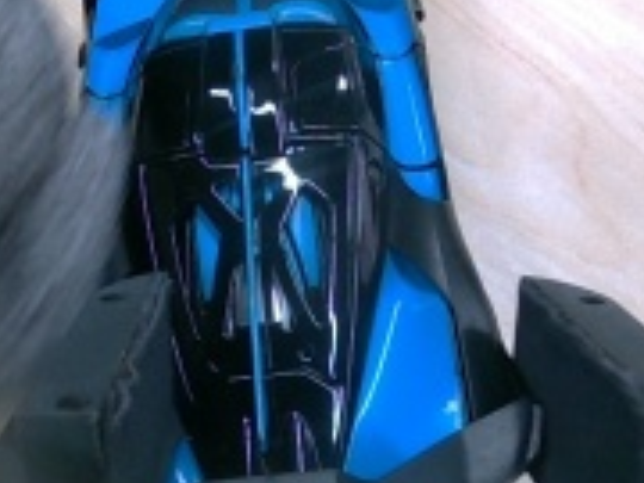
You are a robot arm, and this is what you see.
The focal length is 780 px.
A string stretched from pixel (116, 463) to pixel (459, 155) would measure 11.0 centimetres.
The range from the camera to the car at (288, 220) is 11.7 centimetres.
Going straight from pixel (617, 377) to the car at (288, 220) covers 5.7 centimetres.
Pixel (359, 280) and pixel (470, 355) sit about 2.7 centimetres from each other.
